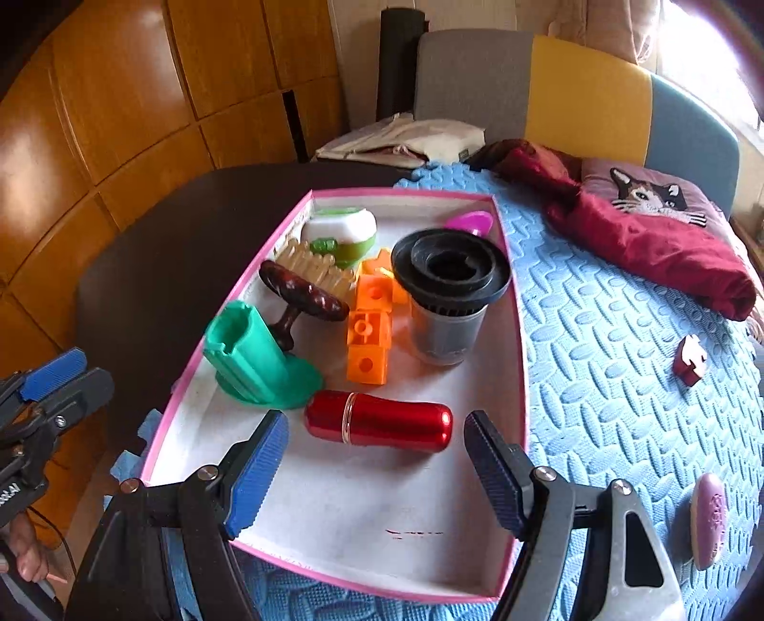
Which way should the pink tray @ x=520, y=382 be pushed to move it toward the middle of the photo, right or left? Left.
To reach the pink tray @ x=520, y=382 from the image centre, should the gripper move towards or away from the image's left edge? Away from.
